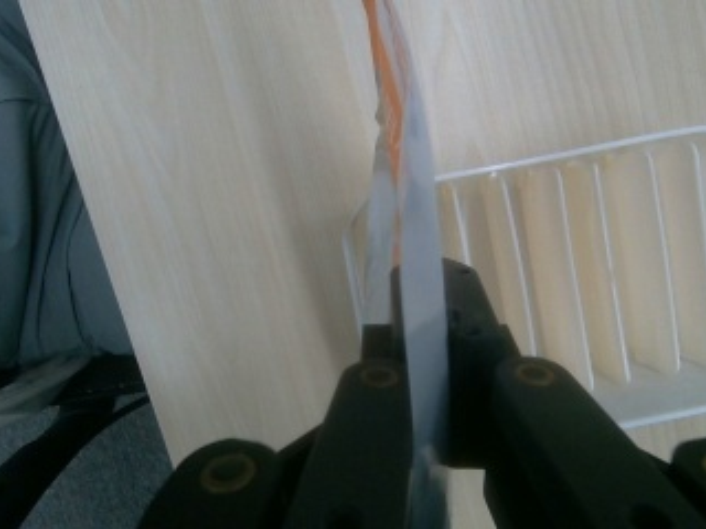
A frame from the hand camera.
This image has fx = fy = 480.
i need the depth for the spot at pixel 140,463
1003 mm
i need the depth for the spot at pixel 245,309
328 mm
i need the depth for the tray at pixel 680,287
260 mm
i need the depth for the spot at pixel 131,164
323 mm
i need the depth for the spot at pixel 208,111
318 mm
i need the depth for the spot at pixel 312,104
314 mm
